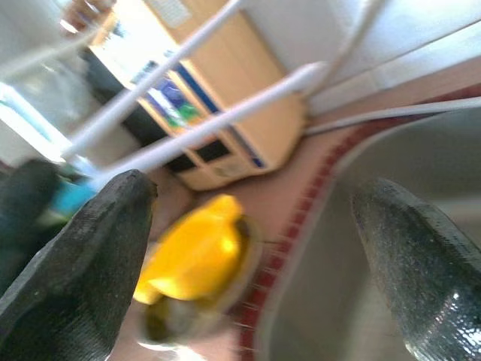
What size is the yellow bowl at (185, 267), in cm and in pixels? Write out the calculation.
Actual size ≈ 13.9 cm
Edges: (150, 303), (241, 212)
Apparent size = √((241 − 150)² + (303 − 212)²) = 129 px
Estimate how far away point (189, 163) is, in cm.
48.7
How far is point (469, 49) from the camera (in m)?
0.333
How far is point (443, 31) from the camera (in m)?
0.336
